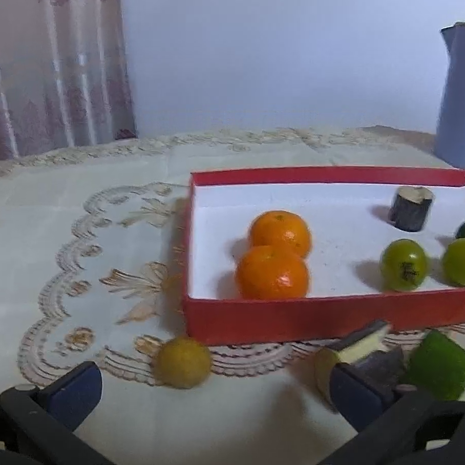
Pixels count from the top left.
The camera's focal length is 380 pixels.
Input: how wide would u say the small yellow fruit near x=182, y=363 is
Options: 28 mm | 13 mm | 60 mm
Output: 28 mm
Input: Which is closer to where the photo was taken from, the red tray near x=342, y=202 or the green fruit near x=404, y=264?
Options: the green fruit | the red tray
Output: the green fruit
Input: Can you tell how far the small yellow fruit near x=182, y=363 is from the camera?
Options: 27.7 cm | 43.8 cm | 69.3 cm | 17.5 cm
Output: 17.5 cm
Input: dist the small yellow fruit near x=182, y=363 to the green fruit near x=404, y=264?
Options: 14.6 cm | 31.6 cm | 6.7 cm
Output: 14.6 cm
